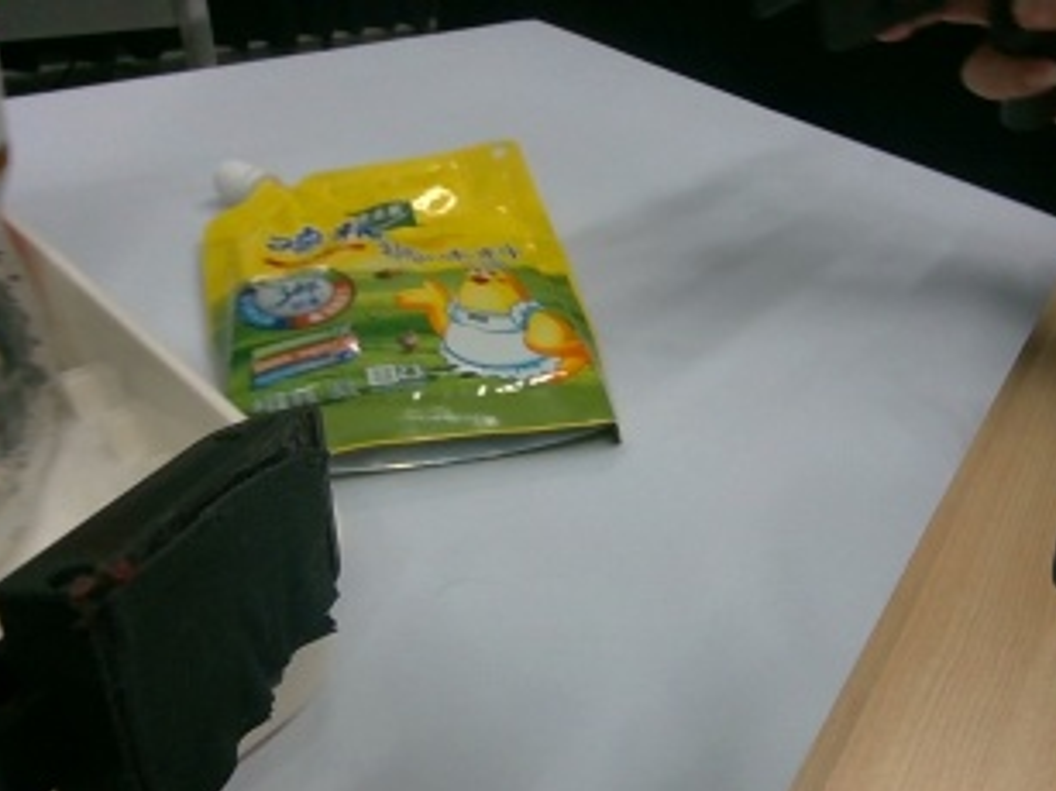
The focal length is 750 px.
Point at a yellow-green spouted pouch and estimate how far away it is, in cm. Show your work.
Location: (397, 318)
Edge pixels: (208, 325), (578, 295)
Size in pixels = √((578 - 208)² + (325 - 295)²) = 371 px
Physical size ≈ 14.3 cm
Distance = focal length × physical size / size in pixels = 750 × 14.3 / 371 = 28.9 cm
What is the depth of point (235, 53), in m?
2.128
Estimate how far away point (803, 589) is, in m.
0.239
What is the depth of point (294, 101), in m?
0.455
